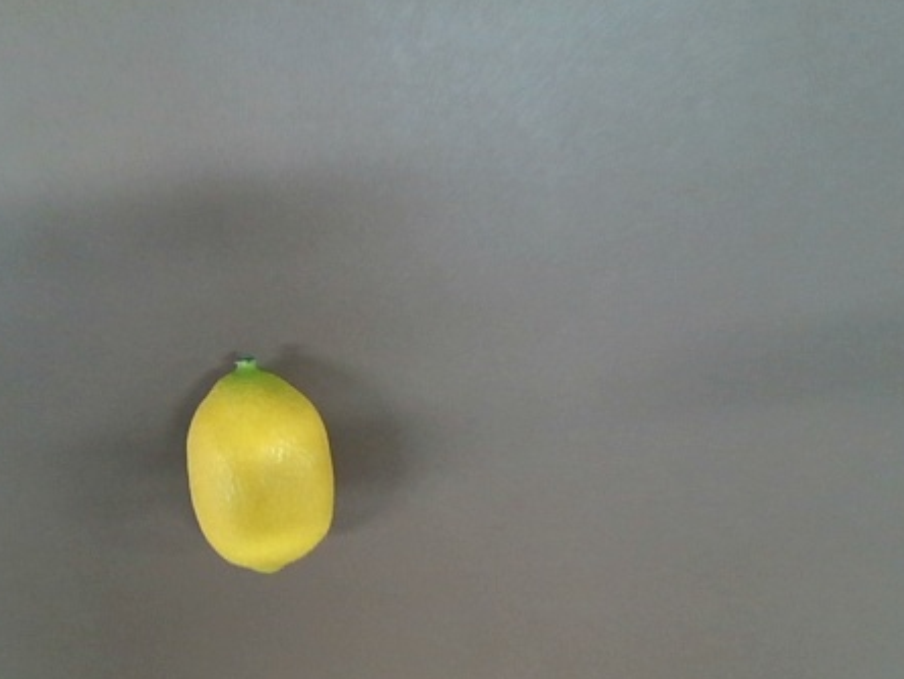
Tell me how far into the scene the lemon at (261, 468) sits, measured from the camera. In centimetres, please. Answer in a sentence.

The depth of the lemon at (261, 468) is 31.4 cm.

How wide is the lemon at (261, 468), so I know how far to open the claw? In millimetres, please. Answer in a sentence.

The span of the lemon at (261, 468) from edge to edge is 60 mm.

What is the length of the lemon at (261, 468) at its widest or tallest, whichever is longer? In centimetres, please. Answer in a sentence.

Physically, the lemon at (261, 468) is about 8.5 cm in length.

